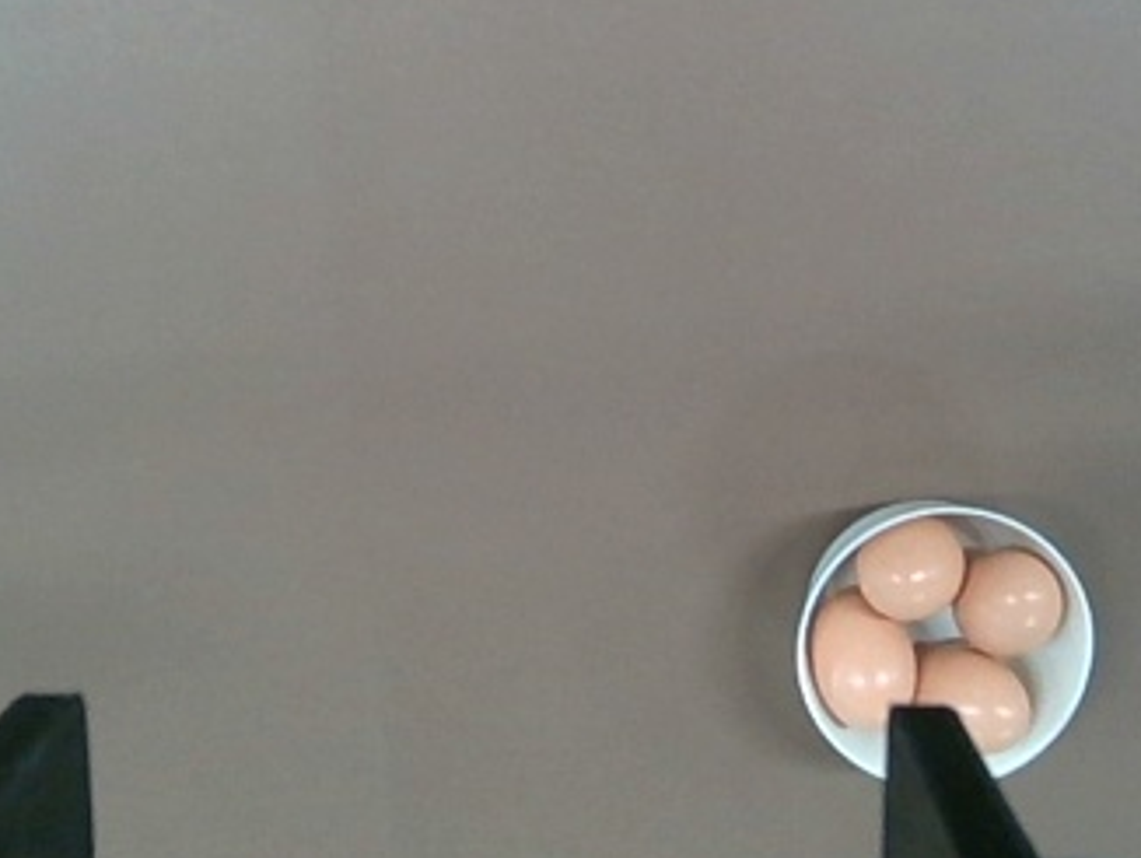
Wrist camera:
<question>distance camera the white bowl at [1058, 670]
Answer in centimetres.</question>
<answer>The depth of the white bowl at [1058, 670] is 55.4 centimetres.</answer>
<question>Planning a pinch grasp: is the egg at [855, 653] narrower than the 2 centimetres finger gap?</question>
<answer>no</answer>
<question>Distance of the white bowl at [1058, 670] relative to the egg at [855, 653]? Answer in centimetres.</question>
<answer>In the real scene, the egg at [855, 653] and the white bowl at [1058, 670] are separated by 8.8 centimetres, point to point.</answer>
